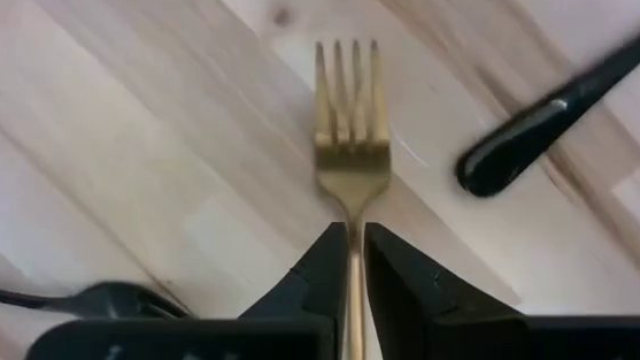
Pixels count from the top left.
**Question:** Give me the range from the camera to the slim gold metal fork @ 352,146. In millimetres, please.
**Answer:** 118 millimetres

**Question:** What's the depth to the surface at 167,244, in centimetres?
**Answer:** 13.8 centimetres

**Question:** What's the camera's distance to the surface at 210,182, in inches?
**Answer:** 5.1 inches

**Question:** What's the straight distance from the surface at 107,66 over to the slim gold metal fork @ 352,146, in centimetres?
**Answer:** 8.5 centimetres

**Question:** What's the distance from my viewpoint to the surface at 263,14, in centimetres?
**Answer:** 11.3 centimetres

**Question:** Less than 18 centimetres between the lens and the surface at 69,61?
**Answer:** yes

